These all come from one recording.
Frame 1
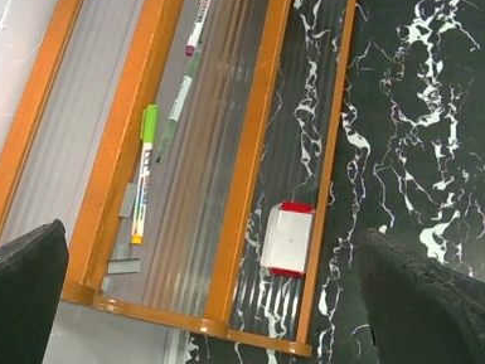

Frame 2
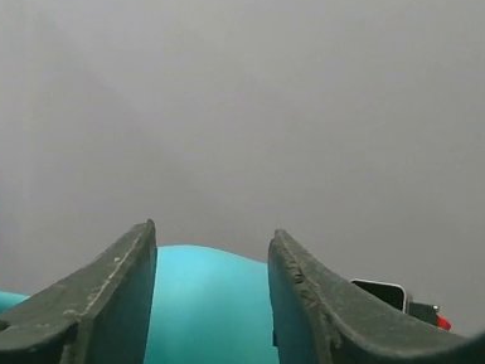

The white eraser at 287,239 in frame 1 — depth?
~542 millimeters

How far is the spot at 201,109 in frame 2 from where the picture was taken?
~611 millimeters

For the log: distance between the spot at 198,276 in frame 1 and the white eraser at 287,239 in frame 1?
~148 millimeters

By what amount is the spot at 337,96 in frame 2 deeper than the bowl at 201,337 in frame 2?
~438 millimeters

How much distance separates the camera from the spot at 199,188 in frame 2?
~642 millimeters

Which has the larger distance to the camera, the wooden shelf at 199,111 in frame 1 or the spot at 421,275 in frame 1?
The wooden shelf at 199,111 in frame 1

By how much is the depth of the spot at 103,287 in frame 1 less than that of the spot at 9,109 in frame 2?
167 millimeters

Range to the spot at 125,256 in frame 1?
~444 millimeters

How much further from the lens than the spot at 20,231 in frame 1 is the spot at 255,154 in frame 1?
~100 millimeters

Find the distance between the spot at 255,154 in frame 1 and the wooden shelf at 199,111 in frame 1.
~88 millimeters

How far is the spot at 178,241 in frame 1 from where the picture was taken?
~441 millimeters

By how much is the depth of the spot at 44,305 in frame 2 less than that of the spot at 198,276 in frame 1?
340 millimeters

